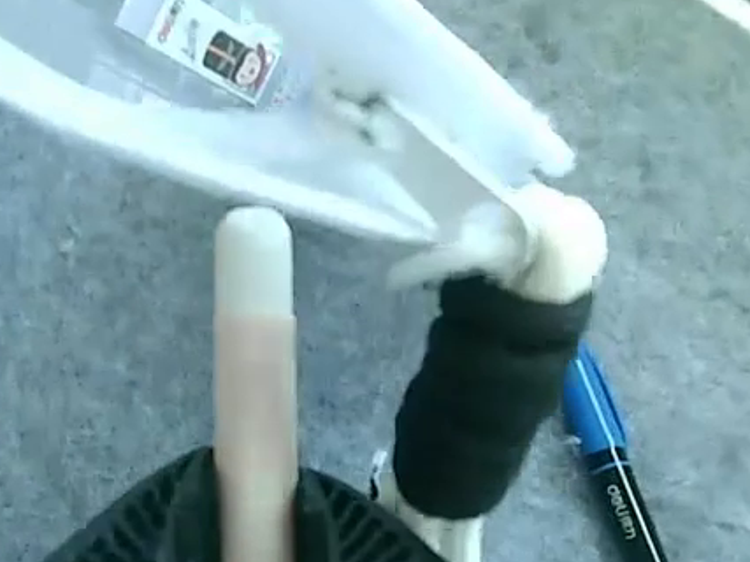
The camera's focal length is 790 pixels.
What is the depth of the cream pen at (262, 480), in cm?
12.2
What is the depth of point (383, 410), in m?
0.24
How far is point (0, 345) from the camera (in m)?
0.25
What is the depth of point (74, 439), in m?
0.23
